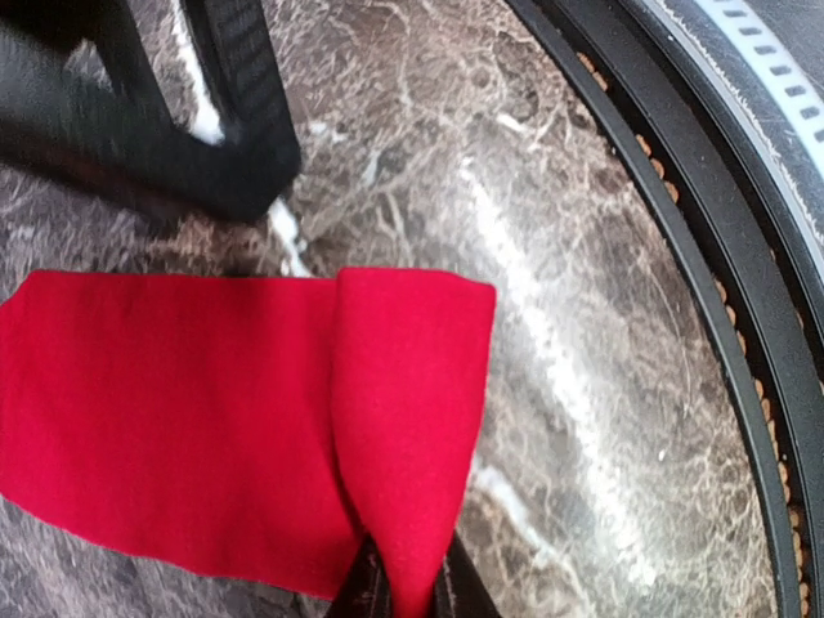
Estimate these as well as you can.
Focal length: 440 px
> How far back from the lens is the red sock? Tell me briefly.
100 millimeters.
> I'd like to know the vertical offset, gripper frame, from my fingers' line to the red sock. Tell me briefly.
Moving 17 millimeters up aligns it.
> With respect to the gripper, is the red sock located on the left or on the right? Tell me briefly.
Pretty sure it's left.
